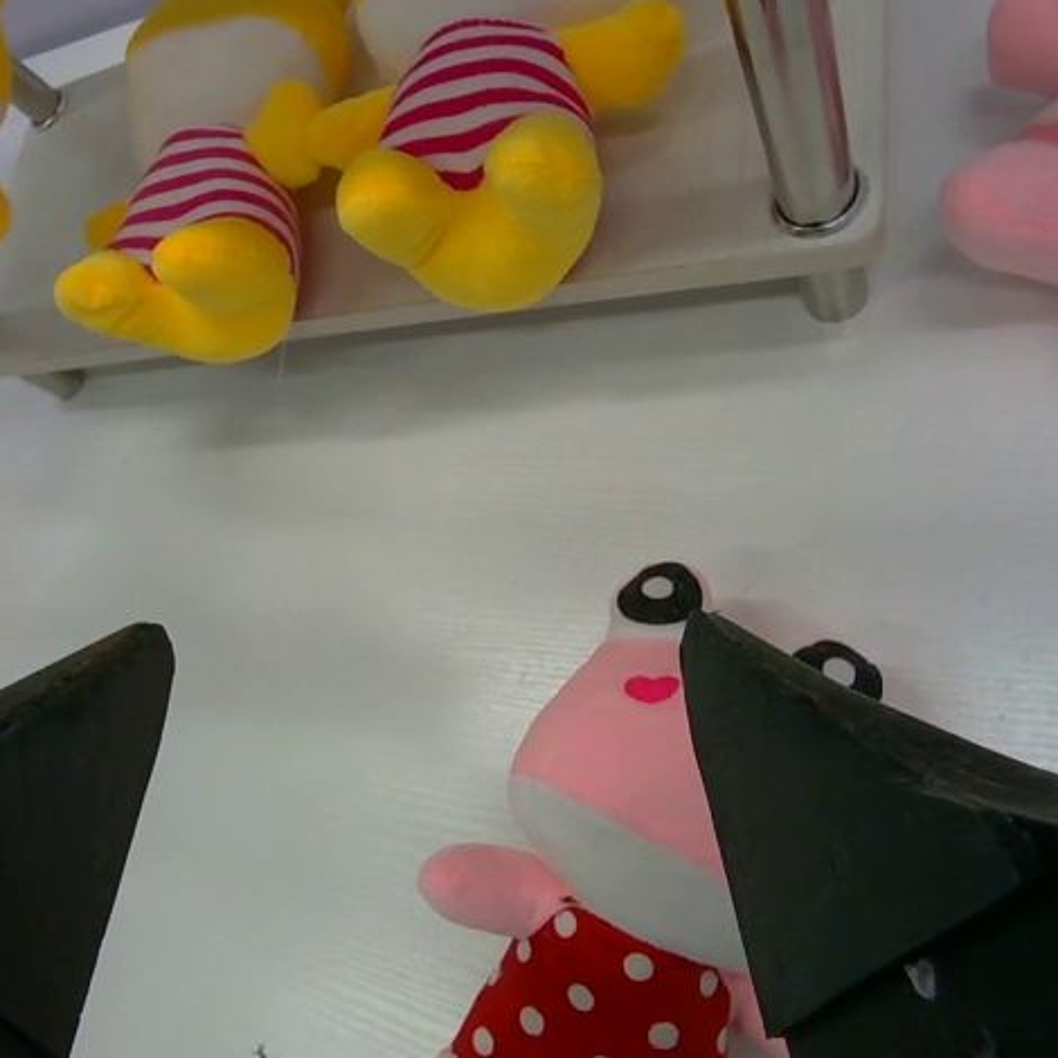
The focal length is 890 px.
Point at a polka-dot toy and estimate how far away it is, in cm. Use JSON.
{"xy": [581, 989], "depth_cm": 25.4}
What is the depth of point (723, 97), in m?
0.329
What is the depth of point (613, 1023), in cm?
24.9
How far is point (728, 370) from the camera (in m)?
0.365
